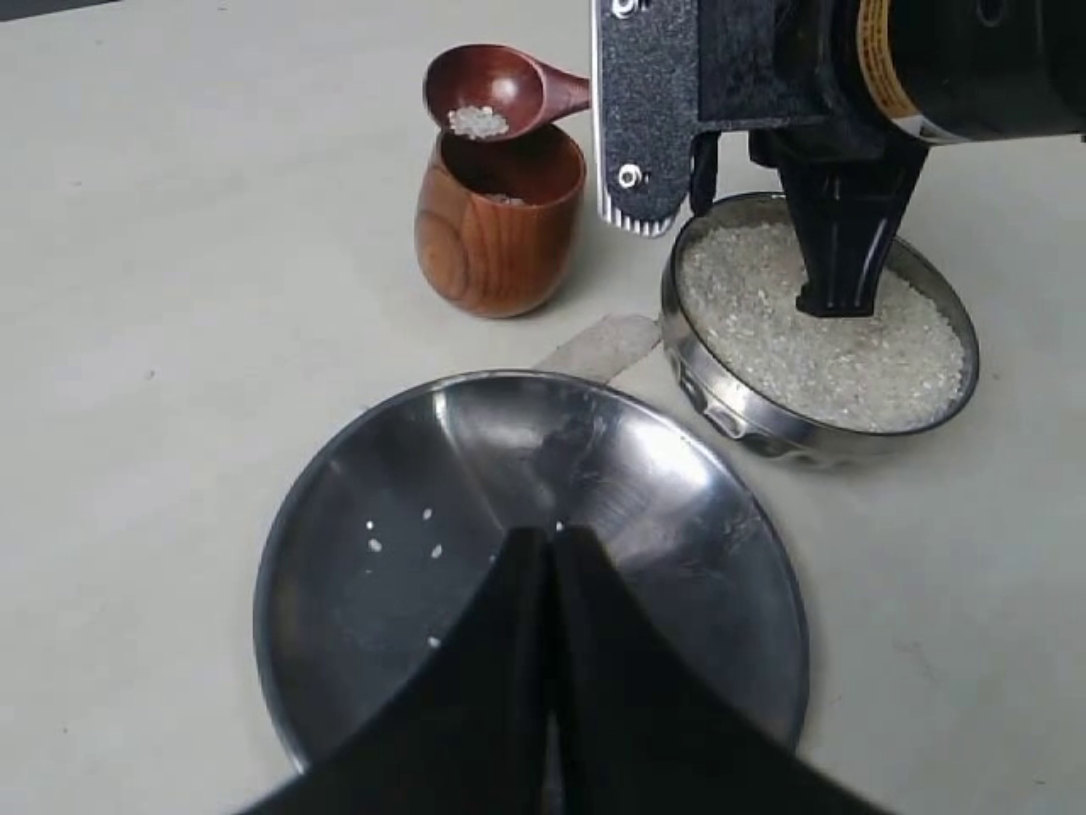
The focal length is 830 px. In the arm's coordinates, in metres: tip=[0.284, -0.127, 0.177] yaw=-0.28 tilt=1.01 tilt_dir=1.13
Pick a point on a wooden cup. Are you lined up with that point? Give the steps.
Wooden cup: pixel (492, 253)
Where the gripper would land if lowered vertically: (397, 809)
Gap right in the picture ≈ 0.012 m
Gap up in the picture ≈ 0.203 m
Picture right, in the arm's axes = (cos(yaw), sin(yaw)) = (cos(-0.28), sin(-0.28)) = (0.961, -0.276)
Picture up, in the arm's axes = (-sin(yaw), cos(yaw)) = (0.276, 0.961)
Move = gap right × picture right + gap up × picture up = 0.012 × (0.961, -0.276) + 0.203 × (0.276, 0.961) = (0.068, 0.192) m
Target = tip + move = (0.284, -0.127) + (0.068, 0.192) = (0.352, 0.065) m
Distance to move = √(0.068² + 0.192²) = 0.204 m
Lined up (within 0.02 m)? 0.204 ≥ 0.02, so no
